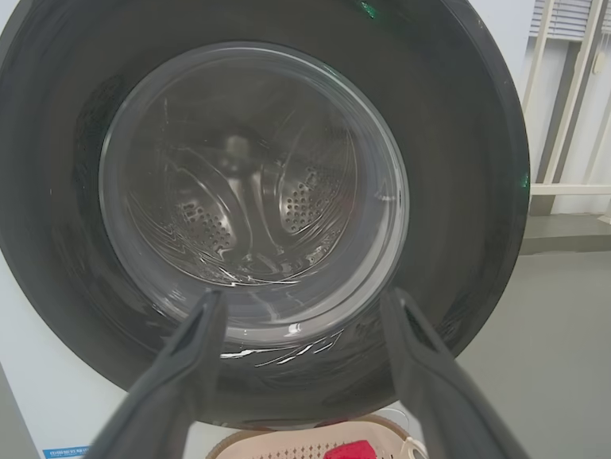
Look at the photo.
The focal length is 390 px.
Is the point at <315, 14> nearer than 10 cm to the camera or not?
No.

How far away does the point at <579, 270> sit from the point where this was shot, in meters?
1.510

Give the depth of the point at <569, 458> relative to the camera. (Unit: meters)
0.689

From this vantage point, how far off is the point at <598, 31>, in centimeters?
131.6

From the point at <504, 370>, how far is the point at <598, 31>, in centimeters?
119.4

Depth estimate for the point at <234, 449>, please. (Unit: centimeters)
49.6

